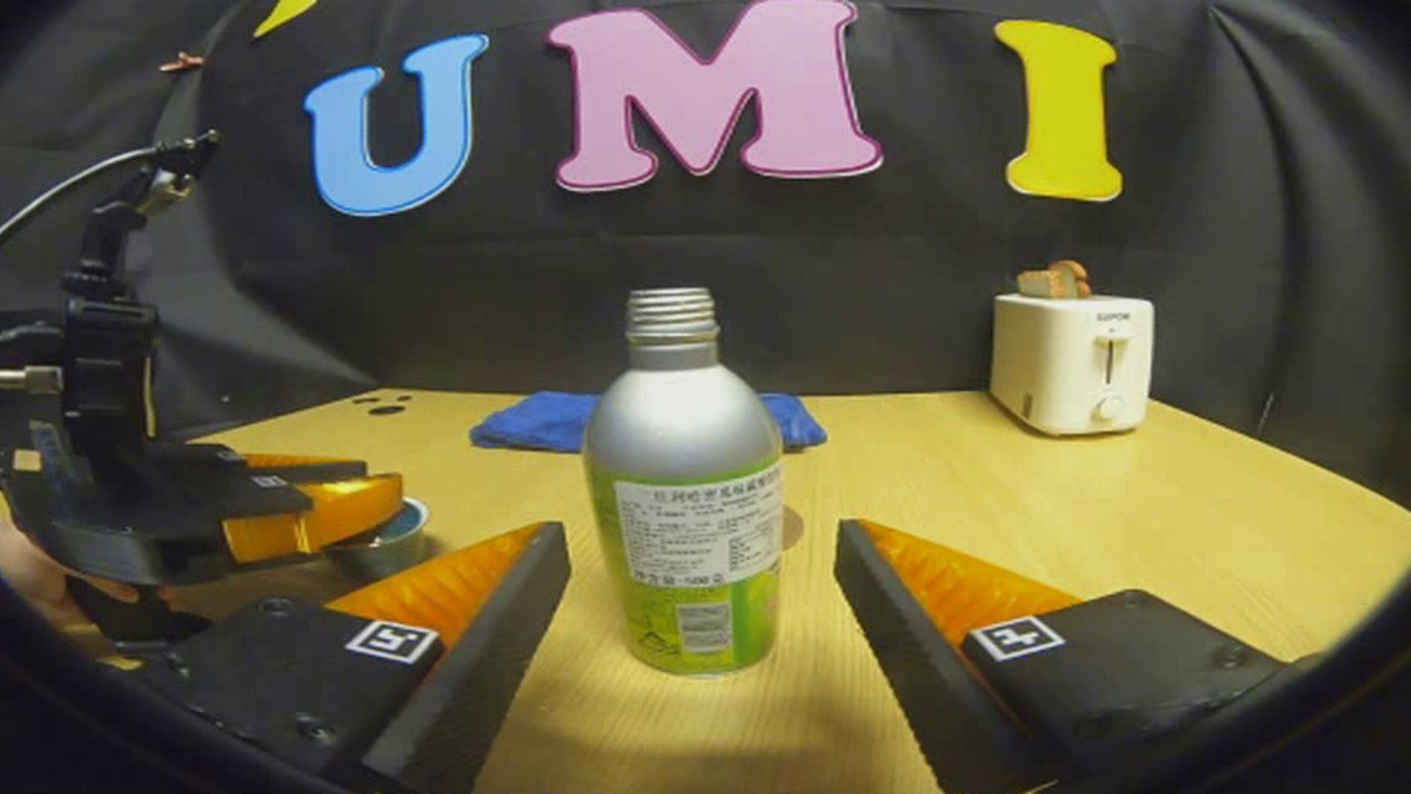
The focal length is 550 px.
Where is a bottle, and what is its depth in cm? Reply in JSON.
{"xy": [686, 477], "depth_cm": 16.8}
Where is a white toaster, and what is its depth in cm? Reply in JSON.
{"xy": [1072, 343], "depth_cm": 41.2}
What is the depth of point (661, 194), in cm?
59.9
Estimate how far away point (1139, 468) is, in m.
0.34
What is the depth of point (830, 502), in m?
0.37
